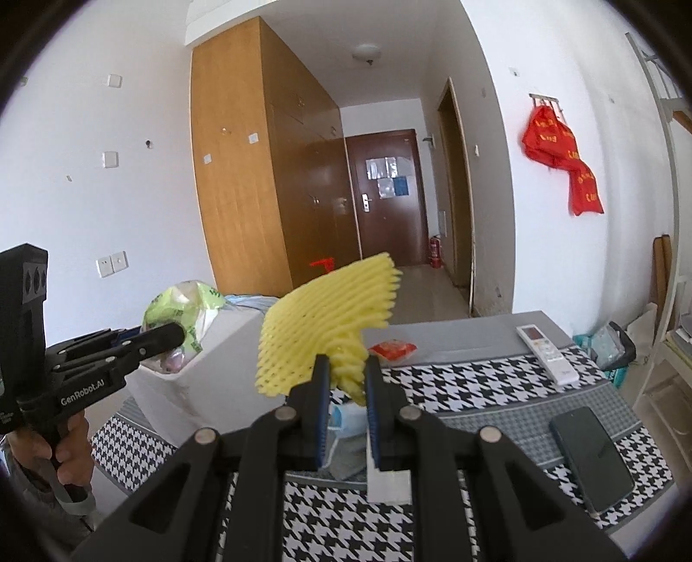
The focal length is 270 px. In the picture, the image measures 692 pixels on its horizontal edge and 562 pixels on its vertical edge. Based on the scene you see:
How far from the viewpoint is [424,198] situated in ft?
11.654

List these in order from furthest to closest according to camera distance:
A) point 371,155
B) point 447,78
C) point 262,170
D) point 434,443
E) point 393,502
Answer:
1. point 371,155
2. point 447,78
3. point 262,170
4. point 393,502
5. point 434,443

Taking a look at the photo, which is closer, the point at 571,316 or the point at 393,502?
the point at 393,502

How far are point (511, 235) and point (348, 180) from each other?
2.875 metres

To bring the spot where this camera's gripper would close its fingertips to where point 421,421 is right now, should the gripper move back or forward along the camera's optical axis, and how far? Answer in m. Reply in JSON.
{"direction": "back", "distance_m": 0.057}

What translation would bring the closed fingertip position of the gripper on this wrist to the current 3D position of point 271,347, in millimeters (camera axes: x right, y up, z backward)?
(-40, 9, -3)

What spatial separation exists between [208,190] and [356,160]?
104.56 inches

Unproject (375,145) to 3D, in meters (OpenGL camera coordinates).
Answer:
(0.426, 2.152, -3.405)

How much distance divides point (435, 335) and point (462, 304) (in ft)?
6.721

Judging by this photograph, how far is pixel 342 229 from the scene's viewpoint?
297.1 centimetres

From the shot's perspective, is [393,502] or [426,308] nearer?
[393,502]

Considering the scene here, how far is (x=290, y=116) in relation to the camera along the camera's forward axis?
157.0 centimetres

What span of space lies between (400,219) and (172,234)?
312.8 cm

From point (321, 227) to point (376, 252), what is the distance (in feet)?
6.152

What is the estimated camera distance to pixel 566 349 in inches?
14.56

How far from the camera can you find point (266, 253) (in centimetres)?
153.9

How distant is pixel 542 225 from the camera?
1.067 metres

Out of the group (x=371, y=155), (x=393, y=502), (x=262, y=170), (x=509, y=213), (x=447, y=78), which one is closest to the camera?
(x=393, y=502)

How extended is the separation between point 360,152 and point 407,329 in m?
3.620

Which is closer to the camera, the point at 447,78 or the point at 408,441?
the point at 408,441

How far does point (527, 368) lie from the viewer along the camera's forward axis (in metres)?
0.362

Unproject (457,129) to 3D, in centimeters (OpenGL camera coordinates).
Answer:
(112.4, 166.5, -212.0)

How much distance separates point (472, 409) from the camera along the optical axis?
0.317 m

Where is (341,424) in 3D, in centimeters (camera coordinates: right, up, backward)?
(-0.5, -14.2, -26.5)

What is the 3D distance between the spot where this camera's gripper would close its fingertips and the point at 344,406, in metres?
0.175

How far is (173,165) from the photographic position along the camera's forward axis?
123.0 cm

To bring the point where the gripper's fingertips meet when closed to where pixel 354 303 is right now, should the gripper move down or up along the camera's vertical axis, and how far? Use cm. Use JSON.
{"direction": "up", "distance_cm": 3.2}
